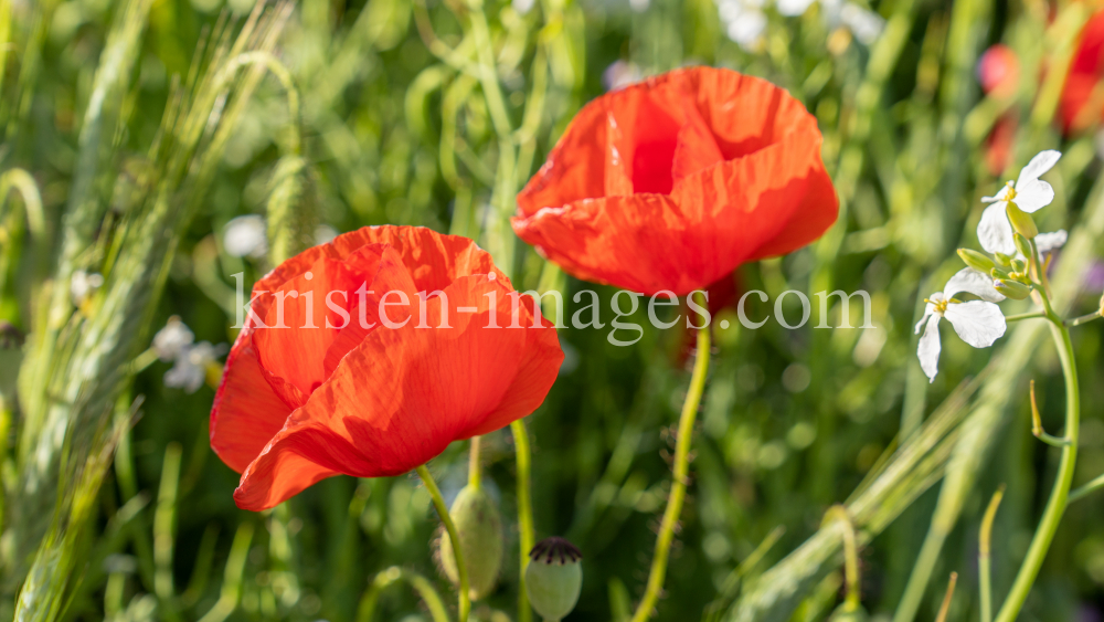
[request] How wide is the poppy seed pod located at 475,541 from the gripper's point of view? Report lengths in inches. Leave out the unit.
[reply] 0.5
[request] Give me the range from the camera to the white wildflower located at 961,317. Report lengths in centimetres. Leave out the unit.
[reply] 20.0
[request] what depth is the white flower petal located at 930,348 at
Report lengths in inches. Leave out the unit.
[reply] 8.0
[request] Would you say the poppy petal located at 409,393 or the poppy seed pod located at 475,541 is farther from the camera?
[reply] poppy seed pod
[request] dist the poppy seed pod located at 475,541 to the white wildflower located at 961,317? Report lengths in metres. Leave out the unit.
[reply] 0.109
